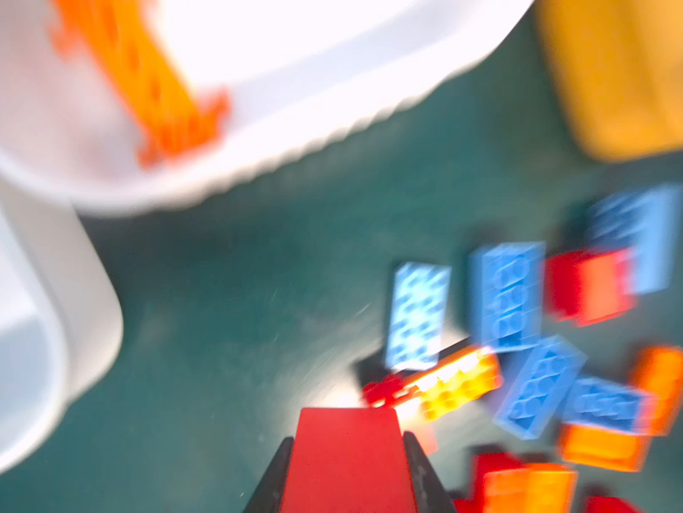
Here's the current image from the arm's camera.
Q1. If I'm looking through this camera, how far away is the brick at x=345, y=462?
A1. Approximately 0.08 m.

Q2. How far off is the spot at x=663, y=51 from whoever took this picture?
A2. Approximately 0.14 m.

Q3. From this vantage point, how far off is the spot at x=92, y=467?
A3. Approximately 0.18 m.

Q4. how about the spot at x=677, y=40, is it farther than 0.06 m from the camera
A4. Yes.

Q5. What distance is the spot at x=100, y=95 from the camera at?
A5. Approximately 0.16 m.

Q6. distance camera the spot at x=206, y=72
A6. Approximately 0.17 m.

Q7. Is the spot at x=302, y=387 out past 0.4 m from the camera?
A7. No.

